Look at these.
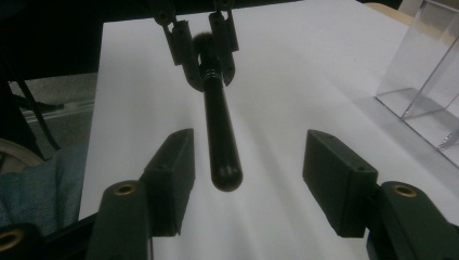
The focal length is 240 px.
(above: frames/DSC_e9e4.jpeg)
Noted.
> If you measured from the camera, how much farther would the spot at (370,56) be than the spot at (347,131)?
100 mm
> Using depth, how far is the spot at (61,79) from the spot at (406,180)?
1878 mm
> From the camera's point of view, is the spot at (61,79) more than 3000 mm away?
no
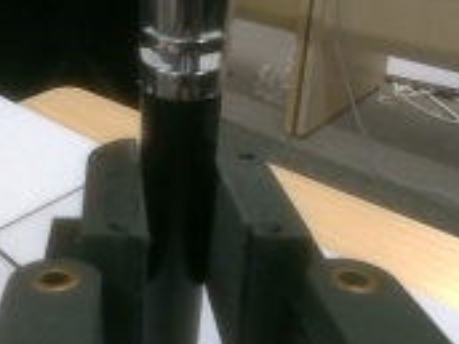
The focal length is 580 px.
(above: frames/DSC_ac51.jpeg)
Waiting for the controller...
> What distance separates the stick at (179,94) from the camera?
69 mm
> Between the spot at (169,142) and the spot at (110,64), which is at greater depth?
the spot at (110,64)
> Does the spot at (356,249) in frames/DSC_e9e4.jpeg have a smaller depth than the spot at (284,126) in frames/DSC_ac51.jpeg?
yes
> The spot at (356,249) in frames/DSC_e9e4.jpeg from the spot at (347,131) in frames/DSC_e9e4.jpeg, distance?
113 mm
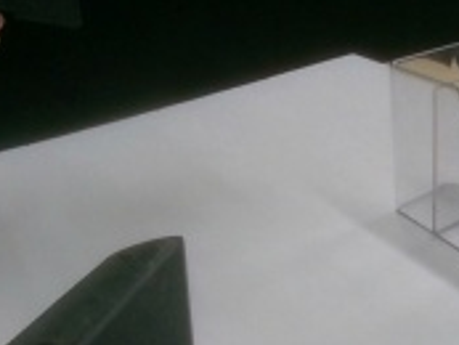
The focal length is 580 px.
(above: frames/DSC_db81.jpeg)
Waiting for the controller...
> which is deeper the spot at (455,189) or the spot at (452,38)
the spot at (452,38)
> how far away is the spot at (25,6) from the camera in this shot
348 mm
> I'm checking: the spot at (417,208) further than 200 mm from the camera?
yes
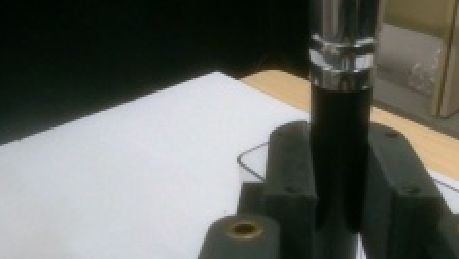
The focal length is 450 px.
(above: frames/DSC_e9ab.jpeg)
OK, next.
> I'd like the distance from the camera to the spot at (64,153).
454 mm
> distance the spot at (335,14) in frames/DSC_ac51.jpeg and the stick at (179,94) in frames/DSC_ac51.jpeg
1674 mm
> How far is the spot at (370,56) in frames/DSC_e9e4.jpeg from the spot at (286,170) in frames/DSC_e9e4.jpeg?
243 mm
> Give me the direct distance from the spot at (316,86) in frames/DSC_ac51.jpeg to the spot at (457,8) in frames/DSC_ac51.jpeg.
467 mm
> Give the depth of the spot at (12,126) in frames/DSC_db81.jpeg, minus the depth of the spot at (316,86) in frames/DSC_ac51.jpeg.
-826 mm
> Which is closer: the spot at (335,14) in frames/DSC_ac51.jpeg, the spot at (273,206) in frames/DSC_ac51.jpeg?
the spot at (273,206) in frames/DSC_ac51.jpeg
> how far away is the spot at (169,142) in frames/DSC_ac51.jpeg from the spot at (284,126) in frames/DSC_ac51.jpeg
1872 mm
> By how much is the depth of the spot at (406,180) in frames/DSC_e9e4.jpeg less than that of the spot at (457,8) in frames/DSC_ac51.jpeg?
1304 mm
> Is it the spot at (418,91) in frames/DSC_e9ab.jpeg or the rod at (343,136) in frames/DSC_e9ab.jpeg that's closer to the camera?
the rod at (343,136) in frames/DSC_e9ab.jpeg
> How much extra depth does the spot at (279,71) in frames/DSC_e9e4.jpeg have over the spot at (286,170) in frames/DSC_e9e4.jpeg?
107 mm
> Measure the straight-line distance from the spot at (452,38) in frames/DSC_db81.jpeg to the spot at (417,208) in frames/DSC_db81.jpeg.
1170 mm
